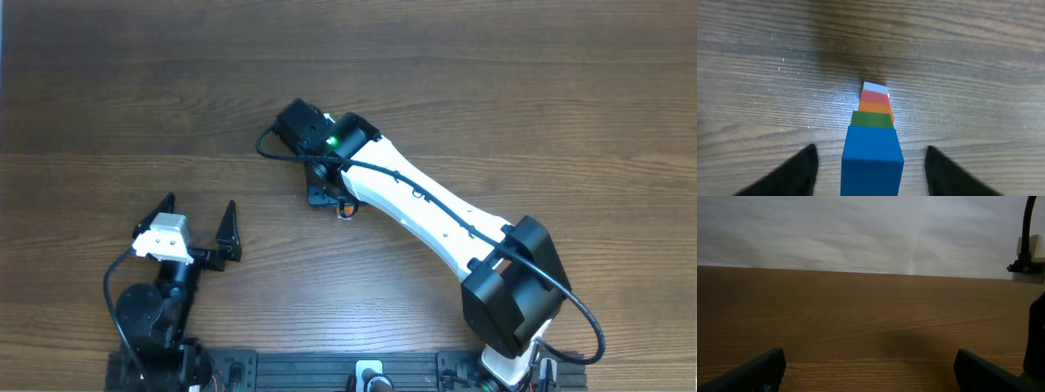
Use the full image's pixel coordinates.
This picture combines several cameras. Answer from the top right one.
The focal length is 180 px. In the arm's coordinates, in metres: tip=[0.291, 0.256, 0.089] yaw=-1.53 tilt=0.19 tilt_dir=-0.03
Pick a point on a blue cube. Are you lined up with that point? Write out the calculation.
Blue cube: pixel (872, 165)
Where the gripper would land: (870, 99)
Gap right in the picture ≈ 0.000 m
Gap up in the picture ≈ 0.011 m (measured parallel to the ground, though from here the point appears below the landing spot)
Picture right, in the arm's axes = (cos(yaw), sin(yaw)) = (cos(-1.53), sin(-1.53)) = (0.041, -0.999)
Picture up, in the arm's axes = (-sin(yaw), cos(yaw)) = (0.999, 0.041)
Move = gap right · picture right + gap up · picture up = 0.000 · (0.041, -0.999) + 0.011 · (0.999, 0.041) = (0.011, 0.000) m
Target = tip + move = (0.291, 0.256) + (0.011, 0.000) = (0.302, 0.256) m
Distance to move = √(0.011² + 0.000²) = 0.011 m
Lined up (within 0.02 m)? 0.011 < 0.02, so yes
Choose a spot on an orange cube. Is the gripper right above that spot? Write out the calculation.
Orange cube: pixel (876, 107)
Where the gripper would land: (870, 99)
Gap right in the picture ≈ 0.004 m
Gap up in the picture ≈ 0.014 m (measured parallel to the ground, though from here the point appears below the landing spot)
Picture right, in the arm's axes = (cos(yaw), sin(yaw)) = (cos(-1.53), sin(-1.53)) = (0.041, -0.999)
Picture up, in the arm's axes = (-sin(yaw), cos(yaw)) = (0.999, 0.041)
Move = gap right · picture right + gap up · picture up = 0.004 · (0.041, -0.999) + 0.014 · (0.999, 0.041) = (0.014, -0.003) m
Target = tip + move = (0.291, 0.256) + (0.014, -0.003) = (0.305, 0.253) m
Distance to move = √(0.014² + (-0.003)²) = 0.014 m
Lined up (within 0.02 m)? 0.014 < 0.02, so yes
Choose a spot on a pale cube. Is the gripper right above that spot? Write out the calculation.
Pale cube: pixel (876, 87)
Where the gripper would land: (870, 99)
Gap right in the picture ≈ 0.006 m
Gap up in the picture ≈ 0.017 m
Picture right, in the arm's axes = (cos(yaw), sin(yaw)) = (cos(-1.53), sin(-1.53)) = (0.041, -0.999)
Picture up, in the arm's axes = (-sin(yaw), cos(yaw)) = (0.999, 0.041)
Move = gap right · picture right + gap up · picture up = 0.006 · (0.041, -0.999) + 0.017 · (0.999, 0.041) = (0.017, -0.005) m
Target = tip + move = (0.291, 0.256) + (0.017, -0.005) = (0.308, 0.251) m
Distance to move = √(0.017² + (-0.005)²) = 0.018 m
Lined up (within 0.02 m)? 0.018 < 0.02, so yes
